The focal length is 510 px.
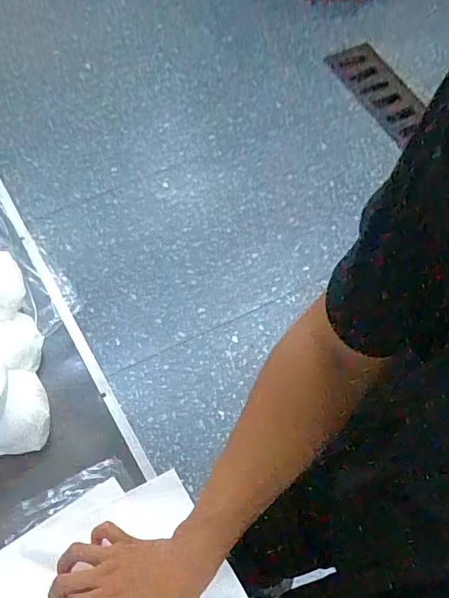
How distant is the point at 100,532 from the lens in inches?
17.12

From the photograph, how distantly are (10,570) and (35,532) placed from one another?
4.3 cm

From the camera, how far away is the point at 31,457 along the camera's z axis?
1.562ft

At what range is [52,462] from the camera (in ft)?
1.572

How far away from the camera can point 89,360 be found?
552mm

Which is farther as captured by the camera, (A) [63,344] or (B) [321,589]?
(A) [63,344]

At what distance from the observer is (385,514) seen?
1.396ft

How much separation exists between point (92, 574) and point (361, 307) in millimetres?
308

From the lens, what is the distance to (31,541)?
43.0 centimetres

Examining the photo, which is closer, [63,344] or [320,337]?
[320,337]

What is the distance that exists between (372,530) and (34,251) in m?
0.475

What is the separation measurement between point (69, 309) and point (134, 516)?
249mm

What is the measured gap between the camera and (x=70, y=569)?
0.402 m

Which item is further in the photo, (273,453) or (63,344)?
(63,344)

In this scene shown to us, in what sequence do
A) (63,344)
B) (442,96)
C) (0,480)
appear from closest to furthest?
(442,96) < (0,480) < (63,344)

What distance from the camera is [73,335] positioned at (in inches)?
22.17

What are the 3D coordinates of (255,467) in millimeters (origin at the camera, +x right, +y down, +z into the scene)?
(28, 141, 415)

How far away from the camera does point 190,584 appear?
383mm

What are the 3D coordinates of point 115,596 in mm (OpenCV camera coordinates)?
(-88, 249, 375)

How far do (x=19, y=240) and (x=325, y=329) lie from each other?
38.9 cm

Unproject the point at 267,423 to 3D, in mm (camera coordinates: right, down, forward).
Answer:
(36, 104, 419)

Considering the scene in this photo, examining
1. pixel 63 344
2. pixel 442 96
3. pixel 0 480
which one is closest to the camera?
pixel 442 96

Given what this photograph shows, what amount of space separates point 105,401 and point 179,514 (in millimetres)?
148
